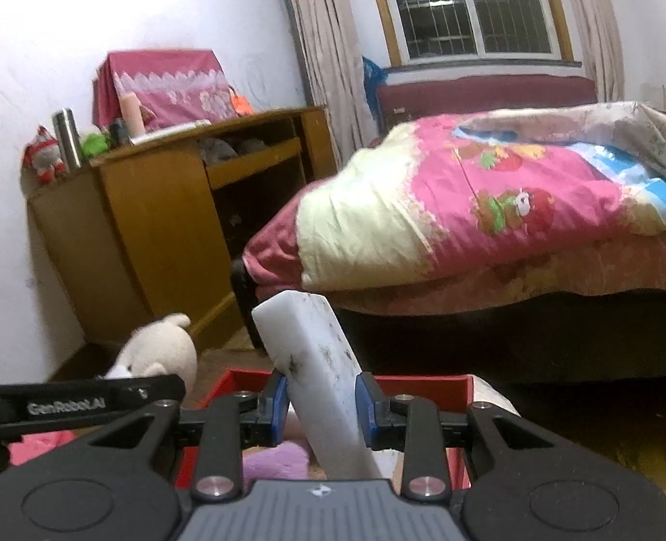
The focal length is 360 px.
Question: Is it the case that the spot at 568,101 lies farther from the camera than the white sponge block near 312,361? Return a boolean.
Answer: True

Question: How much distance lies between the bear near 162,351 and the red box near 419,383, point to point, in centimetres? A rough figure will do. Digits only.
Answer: 24

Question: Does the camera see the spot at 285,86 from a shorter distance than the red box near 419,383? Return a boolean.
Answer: False

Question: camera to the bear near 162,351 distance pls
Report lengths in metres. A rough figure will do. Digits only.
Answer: 0.19

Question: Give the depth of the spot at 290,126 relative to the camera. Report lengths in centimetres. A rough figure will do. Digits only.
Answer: 145

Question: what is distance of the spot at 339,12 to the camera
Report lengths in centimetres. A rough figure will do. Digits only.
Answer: 228

